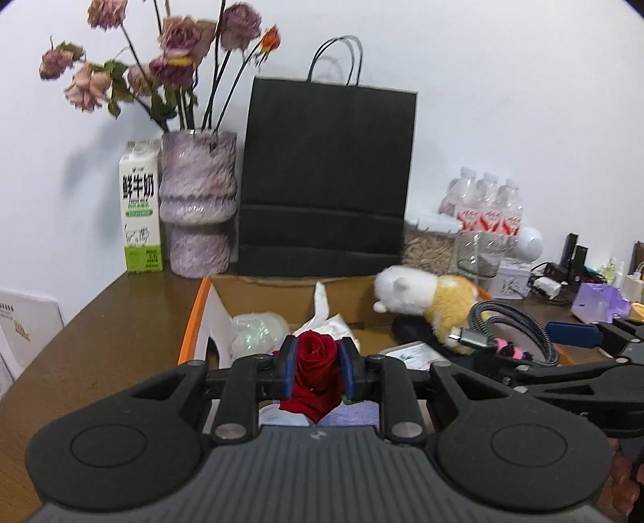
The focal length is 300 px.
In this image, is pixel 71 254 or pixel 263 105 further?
pixel 71 254

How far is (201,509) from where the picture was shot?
0.035m

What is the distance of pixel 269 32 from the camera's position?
0.268 metres

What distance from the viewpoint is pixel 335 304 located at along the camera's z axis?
0.363 meters

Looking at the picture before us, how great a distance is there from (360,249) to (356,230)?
33 mm

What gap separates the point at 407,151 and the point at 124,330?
46.8cm

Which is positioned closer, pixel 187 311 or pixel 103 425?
pixel 103 425

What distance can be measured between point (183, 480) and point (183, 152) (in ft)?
1.461

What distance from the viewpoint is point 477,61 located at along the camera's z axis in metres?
0.458

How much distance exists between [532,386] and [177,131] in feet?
1.610

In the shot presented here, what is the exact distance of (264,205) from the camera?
17.50 inches

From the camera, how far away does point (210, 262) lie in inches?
18.84

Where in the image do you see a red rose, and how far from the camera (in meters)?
[314, 366], 0.135 meters

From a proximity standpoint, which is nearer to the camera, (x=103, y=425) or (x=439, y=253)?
(x=103, y=425)

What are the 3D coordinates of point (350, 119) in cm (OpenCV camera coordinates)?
(4.7, -22.4, 40.9)

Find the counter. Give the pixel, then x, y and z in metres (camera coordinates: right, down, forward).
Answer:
(112, 322), at (-0.275, 0.070, 0.328)

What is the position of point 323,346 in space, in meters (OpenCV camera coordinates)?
(0.002, 0.037, 0.141)

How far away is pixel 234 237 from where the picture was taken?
523mm

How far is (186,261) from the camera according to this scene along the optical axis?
466 millimetres
